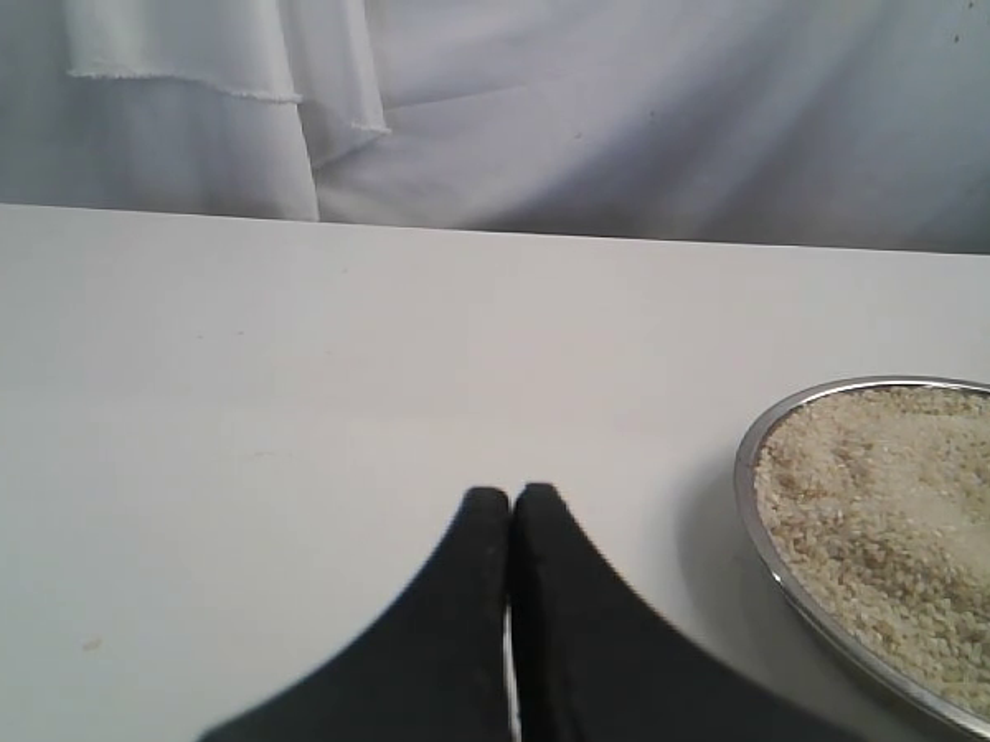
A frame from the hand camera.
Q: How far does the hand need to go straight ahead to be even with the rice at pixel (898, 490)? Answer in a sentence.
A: The approach-axis offset between the TCP and the rice at pixel (898, 490) is 222 mm.
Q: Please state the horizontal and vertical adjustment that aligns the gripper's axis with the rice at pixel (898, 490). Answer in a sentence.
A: The in-plane displacement from the gripper axis to the rice at pixel (898, 490) amounts to 174 mm right and 112 mm down.
